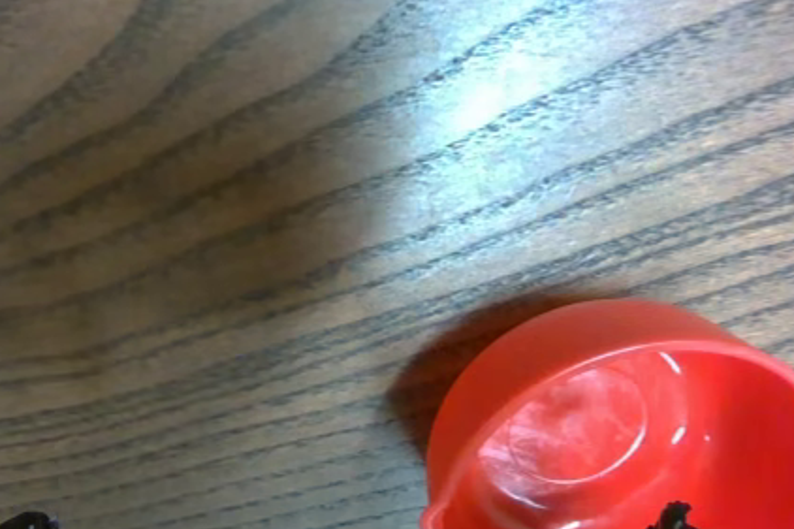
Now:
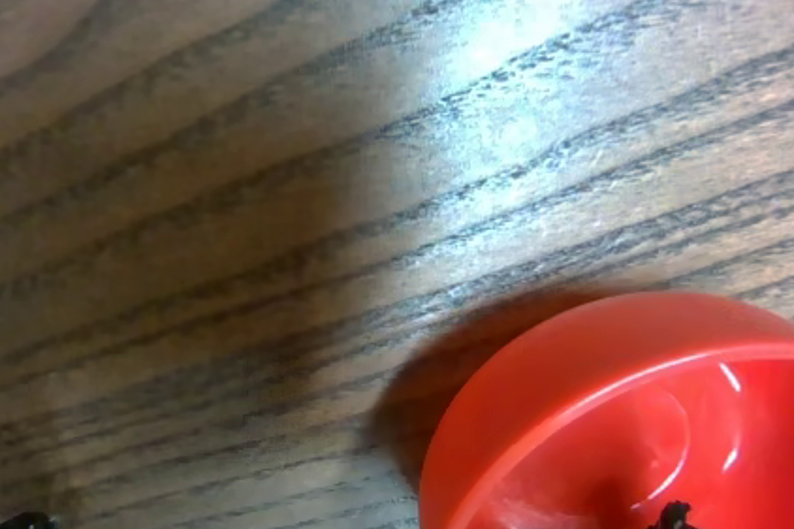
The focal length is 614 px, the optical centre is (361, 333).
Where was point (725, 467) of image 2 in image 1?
[675, 441]
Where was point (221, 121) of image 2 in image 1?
[273, 162]
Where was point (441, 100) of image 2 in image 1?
[446, 146]
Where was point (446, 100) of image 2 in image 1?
[450, 146]
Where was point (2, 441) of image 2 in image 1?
[93, 414]
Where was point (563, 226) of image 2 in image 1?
[544, 245]
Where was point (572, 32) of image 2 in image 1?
[550, 94]
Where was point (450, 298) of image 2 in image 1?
[453, 302]
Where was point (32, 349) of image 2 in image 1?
[120, 340]
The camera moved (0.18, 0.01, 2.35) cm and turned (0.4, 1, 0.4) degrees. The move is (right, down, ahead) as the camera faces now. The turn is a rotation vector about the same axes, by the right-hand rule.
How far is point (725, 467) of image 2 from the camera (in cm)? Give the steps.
Match in image 1: (675, 441)
Lens distortion: small
Without the rotation = (675, 441) rotated by (-0.4, -1, -0.4) degrees = (663, 442)
Shift in x = 663 − 725 = -62 px
Pixels from centre = 663 − 361 = 302 px
Depth = (focal length × move right − pixels from centre × move ahead) / shift = (614 × 0.18 − 302 × 2.35) / (-62) = (110.52 − 709.7) / (-62) = -599.18 / (-62) = 9.7 cm
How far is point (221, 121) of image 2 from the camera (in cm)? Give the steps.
Match in image 1: (273, 162)
Lens distortion: small
Without the rotation = (273, 162) rotated by (-0.4, -1, -0.4) degrees = (261, 167)
Shift in y = 167 − 121 = 46 px
Pixels from centre = 167 − 333 = -166 px
Depth = (focal length × move down − pixels from centre × move ahead) / shift = (614 × 0.01 − (-166) × 2.35) / 46 = (6.14 − (-390.1)) / 46 = 396.24 / 46 = 8.6 cm
